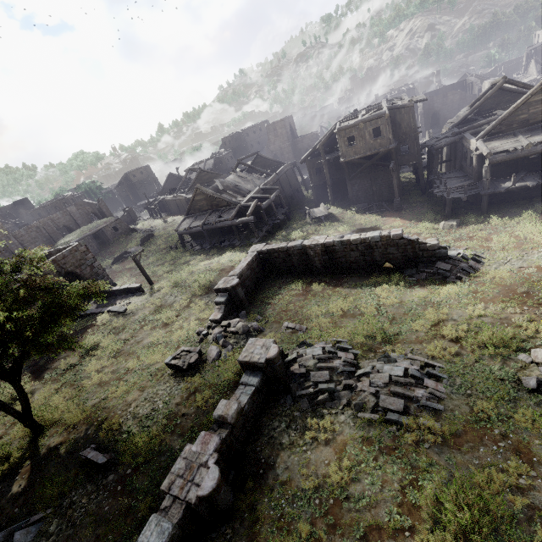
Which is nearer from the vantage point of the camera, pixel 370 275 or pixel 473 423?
pixel 473 423

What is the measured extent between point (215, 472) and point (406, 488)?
5.02m

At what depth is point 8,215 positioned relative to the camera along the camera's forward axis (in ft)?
241

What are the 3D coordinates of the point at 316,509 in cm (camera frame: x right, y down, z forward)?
(119, 628, 714)

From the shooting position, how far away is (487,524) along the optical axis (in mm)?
5531

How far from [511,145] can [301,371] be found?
72.2 feet

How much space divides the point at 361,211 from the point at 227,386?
23462 millimetres

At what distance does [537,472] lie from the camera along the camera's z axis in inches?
245

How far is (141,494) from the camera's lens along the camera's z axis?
9000 millimetres

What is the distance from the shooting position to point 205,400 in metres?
11.9

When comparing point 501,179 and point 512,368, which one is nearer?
point 512,368

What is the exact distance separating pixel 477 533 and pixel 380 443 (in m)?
2.96

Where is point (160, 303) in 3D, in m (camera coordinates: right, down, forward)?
(-8.37, 2.47, 20.53)

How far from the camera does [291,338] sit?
14.0m

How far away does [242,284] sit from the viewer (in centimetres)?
1877

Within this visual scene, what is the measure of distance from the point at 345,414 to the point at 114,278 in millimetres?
30142

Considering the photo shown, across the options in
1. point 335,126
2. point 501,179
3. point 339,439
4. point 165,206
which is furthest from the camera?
point 165,206

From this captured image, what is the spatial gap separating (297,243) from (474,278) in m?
10.4

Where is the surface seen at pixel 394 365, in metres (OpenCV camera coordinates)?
(4.69, 3.59, 10.31)

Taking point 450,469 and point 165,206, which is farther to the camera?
point 165,206

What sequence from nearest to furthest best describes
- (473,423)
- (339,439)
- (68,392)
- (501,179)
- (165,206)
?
(473,423) → (339,439) → (68,392) → (501,179) → (165,206)

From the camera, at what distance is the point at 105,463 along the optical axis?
9.93 m

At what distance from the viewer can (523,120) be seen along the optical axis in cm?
1980
